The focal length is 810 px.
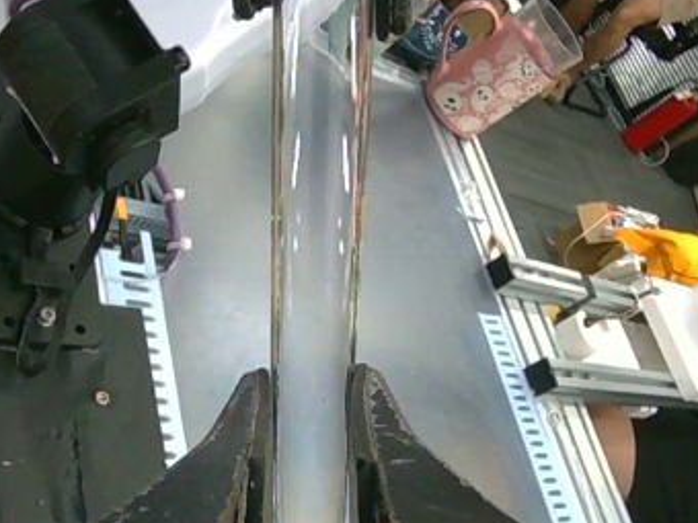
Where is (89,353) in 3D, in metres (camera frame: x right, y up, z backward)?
(-0.146, -0.052, -0.448)

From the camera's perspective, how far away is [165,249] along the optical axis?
53.1cm

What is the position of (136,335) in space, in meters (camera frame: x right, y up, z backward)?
(-0.127, -0.044, -0.477)

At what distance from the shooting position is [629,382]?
82.4cm

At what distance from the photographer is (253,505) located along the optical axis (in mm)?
90

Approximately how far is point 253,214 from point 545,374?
31.4cm

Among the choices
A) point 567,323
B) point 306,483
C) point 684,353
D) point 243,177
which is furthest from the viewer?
point 684,353

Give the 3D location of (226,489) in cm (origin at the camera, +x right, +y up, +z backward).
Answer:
(-1.3, -2.5, -8.7)

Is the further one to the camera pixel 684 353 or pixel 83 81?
pixel 684 353

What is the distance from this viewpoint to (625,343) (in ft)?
3.00

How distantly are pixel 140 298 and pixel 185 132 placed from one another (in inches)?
6.35

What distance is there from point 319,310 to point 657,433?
934 mm

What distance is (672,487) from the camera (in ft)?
3.12

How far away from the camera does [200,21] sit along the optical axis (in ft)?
1.28

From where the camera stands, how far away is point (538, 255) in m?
2.87

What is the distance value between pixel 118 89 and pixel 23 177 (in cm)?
9.4

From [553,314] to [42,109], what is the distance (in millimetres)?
604

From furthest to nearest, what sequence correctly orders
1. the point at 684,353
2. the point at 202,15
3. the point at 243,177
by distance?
the point at 684,353
the point at 243,177
the point at 202,15

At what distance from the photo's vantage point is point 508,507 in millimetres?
632

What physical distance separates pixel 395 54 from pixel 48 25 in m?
0.59

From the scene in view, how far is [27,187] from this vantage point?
42.7cm

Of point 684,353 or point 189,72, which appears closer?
point 189,72

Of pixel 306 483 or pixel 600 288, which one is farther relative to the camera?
pixel 600 288
